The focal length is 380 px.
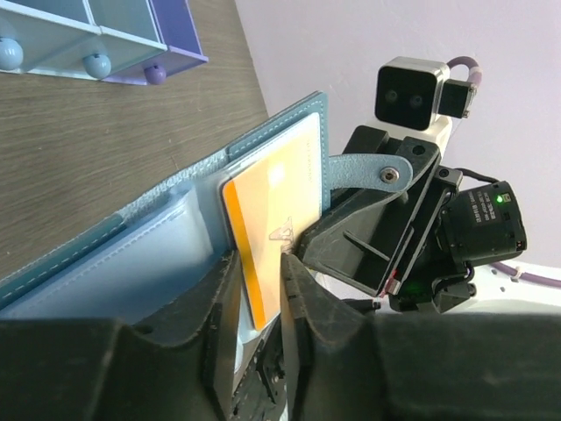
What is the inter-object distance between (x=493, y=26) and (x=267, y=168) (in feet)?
2.223

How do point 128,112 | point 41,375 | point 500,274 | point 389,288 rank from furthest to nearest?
point 500,274 → point 128,112 → point 389,288 → point 41,375

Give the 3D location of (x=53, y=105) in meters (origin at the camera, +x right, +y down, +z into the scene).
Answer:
(-0.171, -0.079, 0.276)

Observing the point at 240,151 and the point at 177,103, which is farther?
the point at 177,103

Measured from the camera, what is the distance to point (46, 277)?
0.309 ft

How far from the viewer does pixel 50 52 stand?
23.9 cm

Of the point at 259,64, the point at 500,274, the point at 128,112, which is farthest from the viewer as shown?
the point at 259,64

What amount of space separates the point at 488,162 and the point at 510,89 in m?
0.129

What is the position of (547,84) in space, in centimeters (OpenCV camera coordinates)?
(44.9, -21.2, 65.0)

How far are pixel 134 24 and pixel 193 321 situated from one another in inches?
11.61

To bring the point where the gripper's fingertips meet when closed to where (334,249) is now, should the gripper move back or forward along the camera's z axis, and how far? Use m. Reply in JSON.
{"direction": "forward", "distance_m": 0.050}

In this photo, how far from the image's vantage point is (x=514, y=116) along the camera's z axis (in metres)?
0.677

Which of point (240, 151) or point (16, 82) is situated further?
point (16, 82)

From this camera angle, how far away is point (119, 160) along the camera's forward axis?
1.092ft

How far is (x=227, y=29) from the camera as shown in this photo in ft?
2.121

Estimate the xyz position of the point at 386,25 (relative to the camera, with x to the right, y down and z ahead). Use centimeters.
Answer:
(18.7, -32.8, 67.8)

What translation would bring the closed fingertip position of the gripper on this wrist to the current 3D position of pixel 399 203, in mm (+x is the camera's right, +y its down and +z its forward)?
(82, -23, 86)

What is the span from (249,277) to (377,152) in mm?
136

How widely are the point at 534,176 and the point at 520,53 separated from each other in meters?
0.218

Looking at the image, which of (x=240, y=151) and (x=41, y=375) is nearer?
(x=41, y=375)

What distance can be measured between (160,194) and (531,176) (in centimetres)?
76.6

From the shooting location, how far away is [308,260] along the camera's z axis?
181mm

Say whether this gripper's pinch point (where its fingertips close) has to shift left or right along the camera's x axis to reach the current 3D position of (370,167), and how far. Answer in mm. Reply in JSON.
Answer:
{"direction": "right", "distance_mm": 57}

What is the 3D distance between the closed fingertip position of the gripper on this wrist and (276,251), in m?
0.021

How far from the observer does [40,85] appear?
26.9 centimetres

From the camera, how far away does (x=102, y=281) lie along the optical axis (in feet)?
0.338

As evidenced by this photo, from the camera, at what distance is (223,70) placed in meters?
0.594
